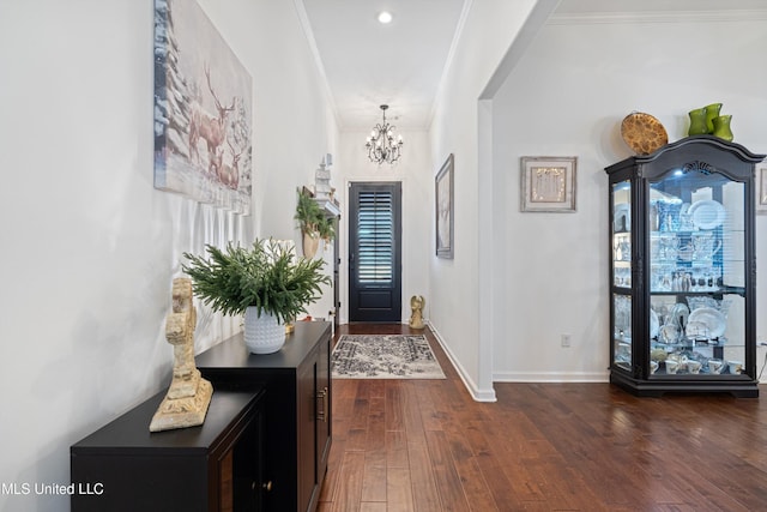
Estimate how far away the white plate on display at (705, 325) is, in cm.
323.8
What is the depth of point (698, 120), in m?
3.289
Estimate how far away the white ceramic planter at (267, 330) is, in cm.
144.4
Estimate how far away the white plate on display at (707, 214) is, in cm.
322.3
